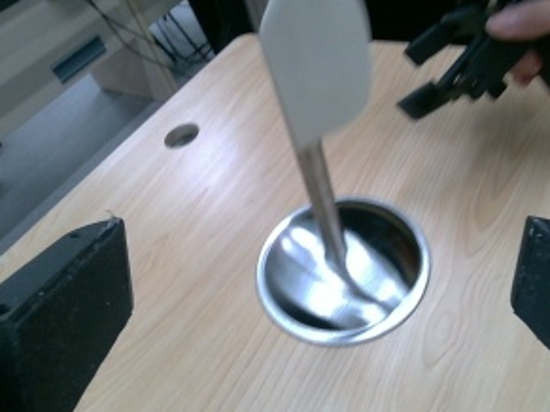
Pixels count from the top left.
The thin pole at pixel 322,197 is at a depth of 28.6 centimetres.
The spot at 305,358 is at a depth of 30.8 centimetres.
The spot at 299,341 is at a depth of 31.8 centimetres.
